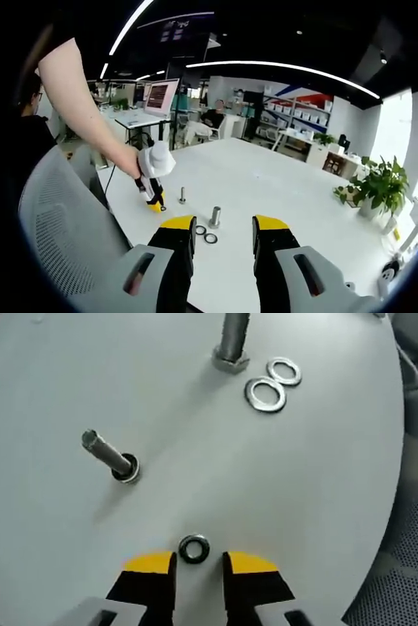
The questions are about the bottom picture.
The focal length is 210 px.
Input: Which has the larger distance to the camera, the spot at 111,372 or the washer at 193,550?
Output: The spot at 111,372.
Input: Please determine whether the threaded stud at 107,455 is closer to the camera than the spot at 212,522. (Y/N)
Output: Y.
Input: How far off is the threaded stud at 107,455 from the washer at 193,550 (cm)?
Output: Around 7.9 cm.
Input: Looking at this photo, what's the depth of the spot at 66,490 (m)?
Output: Around 0.130 m.
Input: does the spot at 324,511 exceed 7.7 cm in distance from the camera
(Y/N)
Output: Y.
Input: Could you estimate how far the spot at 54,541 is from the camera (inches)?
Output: Around 4.7 in.
